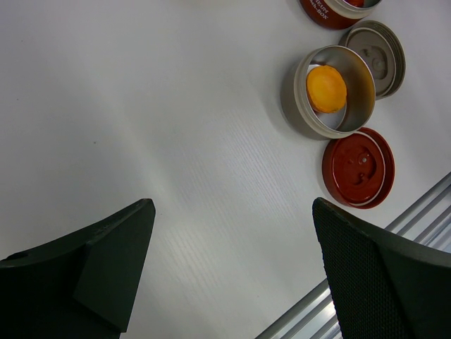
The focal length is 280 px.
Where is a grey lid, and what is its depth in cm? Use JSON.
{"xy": [370, 39], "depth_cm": 41.6}
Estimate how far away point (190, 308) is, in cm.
31.8
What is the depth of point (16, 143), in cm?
26.9
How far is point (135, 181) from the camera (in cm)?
30.4
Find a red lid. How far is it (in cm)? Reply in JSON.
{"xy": [357, 162], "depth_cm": 40.0}
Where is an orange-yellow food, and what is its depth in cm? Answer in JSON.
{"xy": [326, 86], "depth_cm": 35.6}
